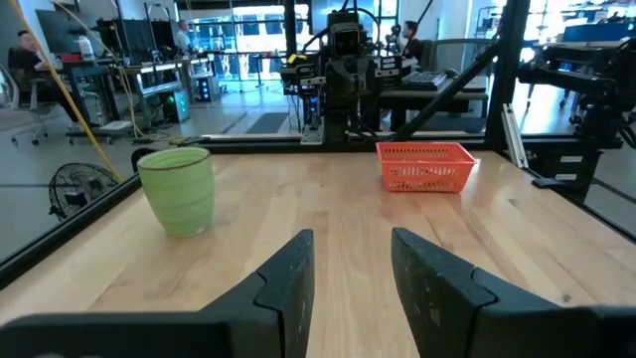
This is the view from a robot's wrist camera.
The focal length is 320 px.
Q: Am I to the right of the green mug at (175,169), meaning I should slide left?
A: Yes.
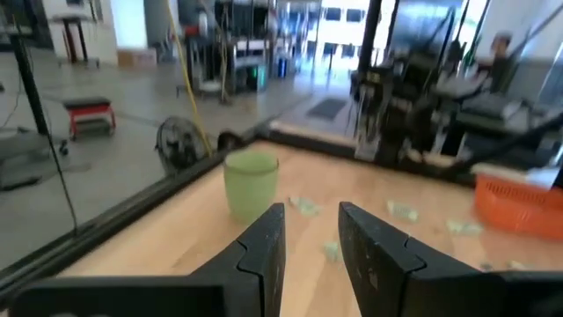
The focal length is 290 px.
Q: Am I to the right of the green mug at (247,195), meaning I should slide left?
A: Yes.
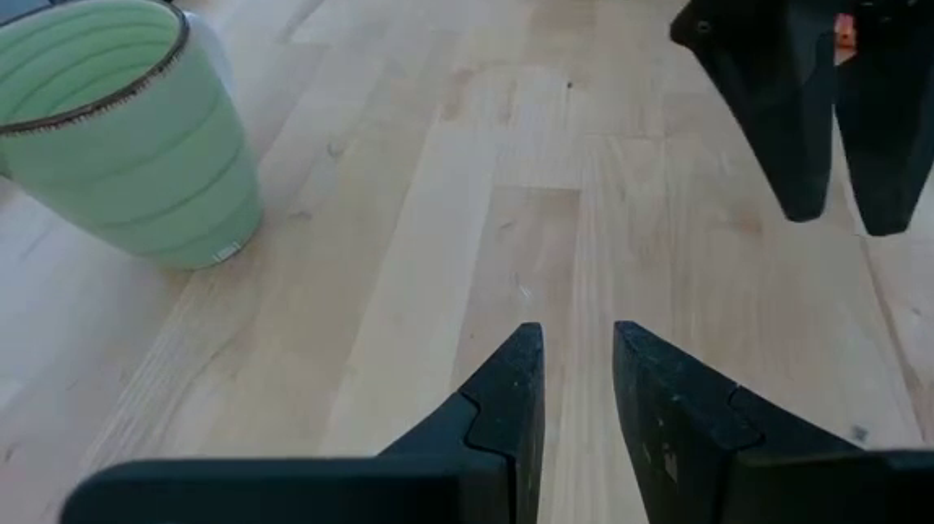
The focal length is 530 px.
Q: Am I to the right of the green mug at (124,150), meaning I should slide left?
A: Yes.
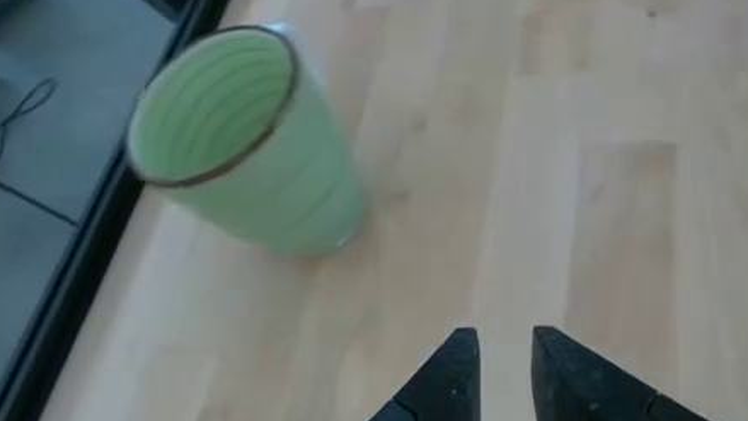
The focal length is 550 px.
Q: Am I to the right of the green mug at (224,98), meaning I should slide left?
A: Yes.
